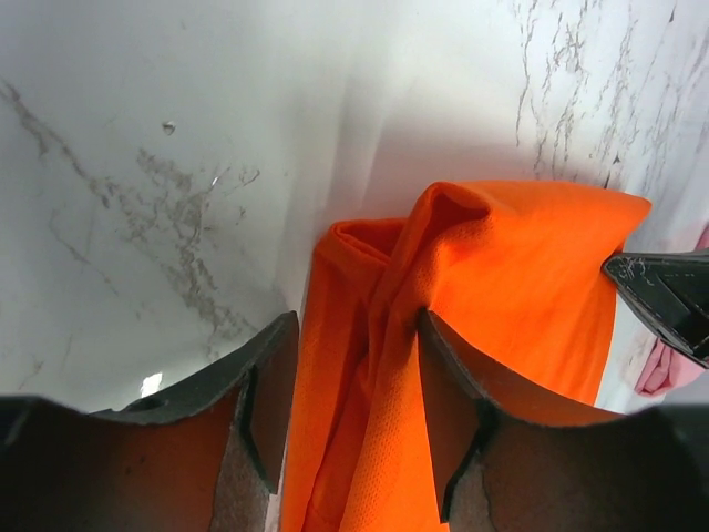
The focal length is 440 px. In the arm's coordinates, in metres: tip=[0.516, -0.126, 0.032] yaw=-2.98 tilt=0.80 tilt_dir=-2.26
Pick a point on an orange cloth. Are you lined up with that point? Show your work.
Orange cloth: at (503, 257)
Where the gripper would land if lowered vertically: (348, 317)
Gap right in the image ≈ 0.069 m
Gap up in the image ≈ 0.010 m
Image right, in the arm's axes = (cos(yaw), sin(yaw)) = (cos(-2.98), sin(-2.98)) = (-0.987, -0.161)
Image up, in the arm's axes = (-sin(yaw), cos(yaw)) = (0.161, -0.987)
Move = gap right × image right + gap up × image up = 0.069 × (-0.987, -0.161) + 0.010 × (0.161, -0.987) = (-0.066, -0.021) m
New position = tip + move = (0.516, -0.126) + (-0.066, -0.021) = (0.450, -0.147) m
Distance to move = √((-0.066)² + (-0.021)²) = 0.069 m
Lined up (within 0.02 m)? 0.069 ≥ 0.02, so no
